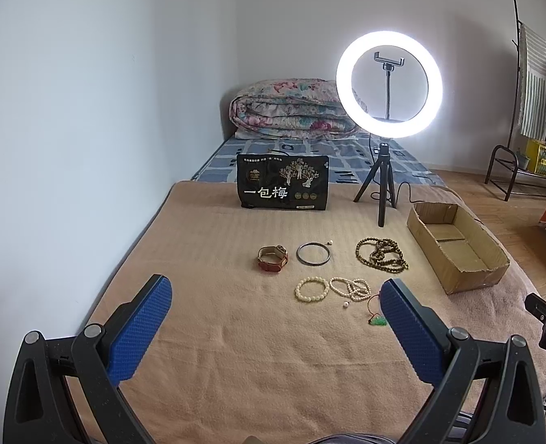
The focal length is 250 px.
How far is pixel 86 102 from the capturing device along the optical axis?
0.33 m

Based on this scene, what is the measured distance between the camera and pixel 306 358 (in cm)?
31.6

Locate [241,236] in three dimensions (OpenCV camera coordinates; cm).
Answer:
(-7.3, 3.4, 57.5)

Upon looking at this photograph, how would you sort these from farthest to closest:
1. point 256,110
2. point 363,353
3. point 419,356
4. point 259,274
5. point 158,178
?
point 256,110 > point 158,178 > point 259,274 > point 363,353 > point 419,356

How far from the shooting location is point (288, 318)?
0.39 metres

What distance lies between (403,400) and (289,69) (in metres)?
1.82

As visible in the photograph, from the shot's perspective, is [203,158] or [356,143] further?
[356,143]

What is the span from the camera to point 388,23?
1264 millimetres

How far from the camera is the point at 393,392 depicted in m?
0.25

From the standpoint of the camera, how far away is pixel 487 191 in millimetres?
1513

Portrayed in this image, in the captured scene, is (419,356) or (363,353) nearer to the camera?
(419,356)

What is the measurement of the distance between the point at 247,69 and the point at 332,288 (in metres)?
1.63

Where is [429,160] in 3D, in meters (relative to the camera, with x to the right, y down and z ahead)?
(1.320, -0.497, 1.766)

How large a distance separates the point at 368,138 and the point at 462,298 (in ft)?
4.12

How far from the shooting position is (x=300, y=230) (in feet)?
1.94

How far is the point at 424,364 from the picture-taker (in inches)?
2.61

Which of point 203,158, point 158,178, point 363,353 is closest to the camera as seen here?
point 363,353

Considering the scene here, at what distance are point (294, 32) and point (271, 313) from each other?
1761 millimetres

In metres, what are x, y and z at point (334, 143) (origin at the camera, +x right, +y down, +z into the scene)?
(0.337, -0.421, 1.281)

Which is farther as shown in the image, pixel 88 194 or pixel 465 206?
pixel 465 206

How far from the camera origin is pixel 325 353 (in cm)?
32.3

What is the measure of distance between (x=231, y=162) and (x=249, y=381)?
0.92 metres

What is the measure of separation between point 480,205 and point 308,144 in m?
1.35
